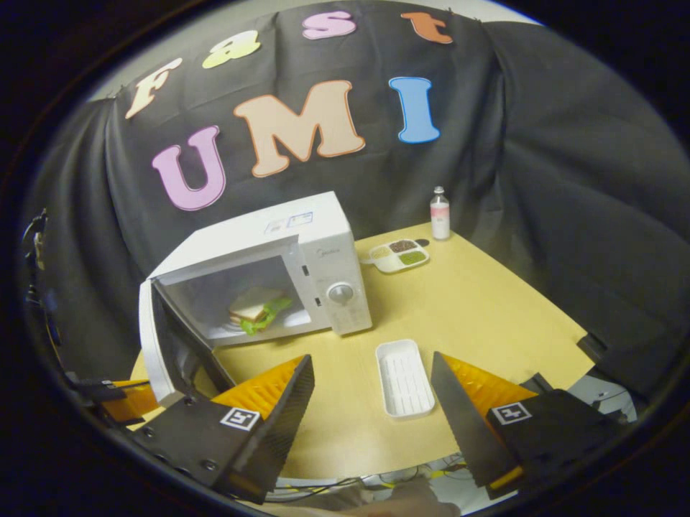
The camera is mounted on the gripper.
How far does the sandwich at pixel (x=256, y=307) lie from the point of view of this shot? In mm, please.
Approx. 457 mm.
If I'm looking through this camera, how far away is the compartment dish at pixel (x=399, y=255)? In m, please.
Approx. 0.656 m.
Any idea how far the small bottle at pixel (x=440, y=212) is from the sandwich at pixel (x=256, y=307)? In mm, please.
Approx. 591 mm.
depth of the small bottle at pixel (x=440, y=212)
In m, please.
Approx. 0.653 m.
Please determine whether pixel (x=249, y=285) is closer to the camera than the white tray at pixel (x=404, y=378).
No.
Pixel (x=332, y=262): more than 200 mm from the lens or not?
Yes.
